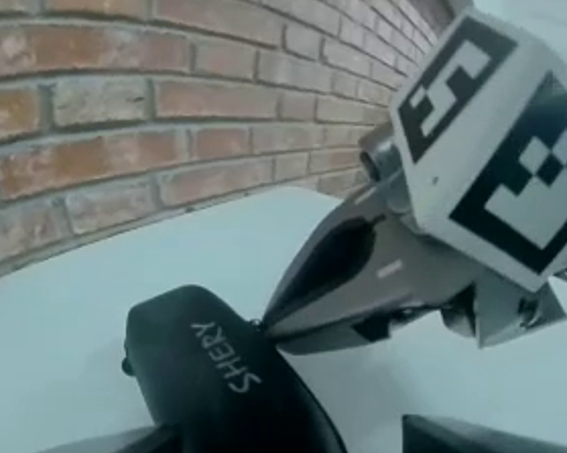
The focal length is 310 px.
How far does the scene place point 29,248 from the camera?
0.907ft

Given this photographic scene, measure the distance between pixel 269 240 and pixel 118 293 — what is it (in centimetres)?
19.0

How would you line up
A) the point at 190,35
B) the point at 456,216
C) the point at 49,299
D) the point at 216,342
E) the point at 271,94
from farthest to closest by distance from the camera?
the point at 271,94 > the point at 190,35 > the point at 49,299 > the point at 216,342 > the point at 456,216

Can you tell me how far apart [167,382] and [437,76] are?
17.0 cm

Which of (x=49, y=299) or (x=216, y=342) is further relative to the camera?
(x=49, y=299)

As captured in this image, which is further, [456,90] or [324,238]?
[324,238]

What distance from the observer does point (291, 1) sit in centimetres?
47.8

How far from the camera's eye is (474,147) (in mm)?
75

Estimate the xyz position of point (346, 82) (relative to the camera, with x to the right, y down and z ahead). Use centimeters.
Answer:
(14.4, -33.8, 69.1)

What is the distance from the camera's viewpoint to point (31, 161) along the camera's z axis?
262mm

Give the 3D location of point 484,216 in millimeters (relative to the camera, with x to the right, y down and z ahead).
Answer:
(58, -4, 81)

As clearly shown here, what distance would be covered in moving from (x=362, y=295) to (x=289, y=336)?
5.2cm

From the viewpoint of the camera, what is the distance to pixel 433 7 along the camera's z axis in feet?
3.298

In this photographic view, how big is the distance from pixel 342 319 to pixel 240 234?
0.889 ft

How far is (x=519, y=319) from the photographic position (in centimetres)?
10.5

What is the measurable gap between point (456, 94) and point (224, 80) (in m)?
0.404

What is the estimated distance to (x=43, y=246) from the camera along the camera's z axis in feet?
0.949

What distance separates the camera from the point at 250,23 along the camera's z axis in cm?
43.1

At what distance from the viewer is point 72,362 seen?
17.6 centimetres

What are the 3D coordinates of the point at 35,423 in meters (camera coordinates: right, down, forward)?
(-0.149, 0.111, 0.129)

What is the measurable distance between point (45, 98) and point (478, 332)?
390 mm

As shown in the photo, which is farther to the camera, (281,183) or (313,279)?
(281,183)

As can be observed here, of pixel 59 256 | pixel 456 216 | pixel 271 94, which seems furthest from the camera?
pixel 271 94
